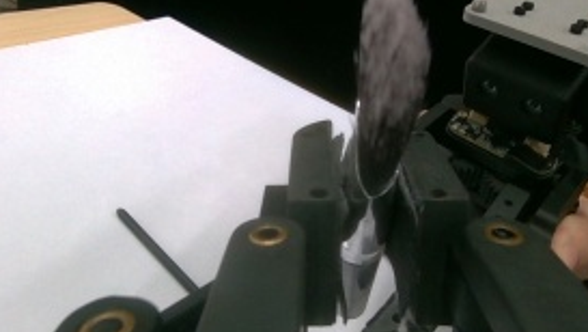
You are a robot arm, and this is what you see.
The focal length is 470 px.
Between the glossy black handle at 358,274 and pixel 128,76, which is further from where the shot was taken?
Pixel 128,76.
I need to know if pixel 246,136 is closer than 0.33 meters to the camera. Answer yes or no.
No.
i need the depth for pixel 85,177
33.5 centimeters.
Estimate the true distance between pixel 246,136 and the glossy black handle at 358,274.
35.2 centimeters.
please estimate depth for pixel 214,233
33.2 centimeters.
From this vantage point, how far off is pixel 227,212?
35.3 centimeters.
